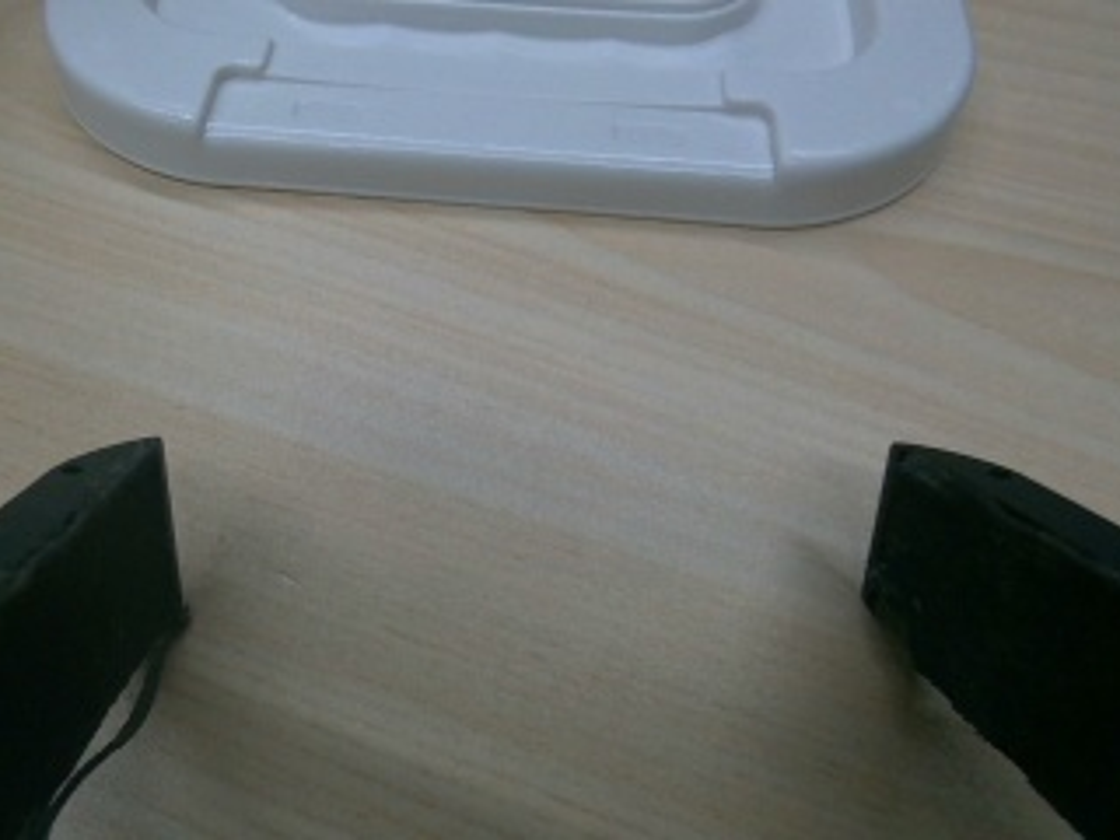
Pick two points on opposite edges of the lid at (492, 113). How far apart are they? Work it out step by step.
True size ≈ 15.2 cm
Opposite edges: (75, 113), (957, 113)
Size in the image = 957 - 75 = 882 px
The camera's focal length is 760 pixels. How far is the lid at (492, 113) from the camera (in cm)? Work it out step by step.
Distance = focal length × true size / size in the image = 760 × 15.2 / 882 = 13.1 cm
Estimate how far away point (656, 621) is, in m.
0.097
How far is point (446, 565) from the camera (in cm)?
10.1
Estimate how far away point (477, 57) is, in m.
0.141
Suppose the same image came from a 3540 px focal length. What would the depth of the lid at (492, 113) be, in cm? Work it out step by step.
Distance = focal length × true size / size in the image = 3540 × 15.2 / 882 = 61.0 cm
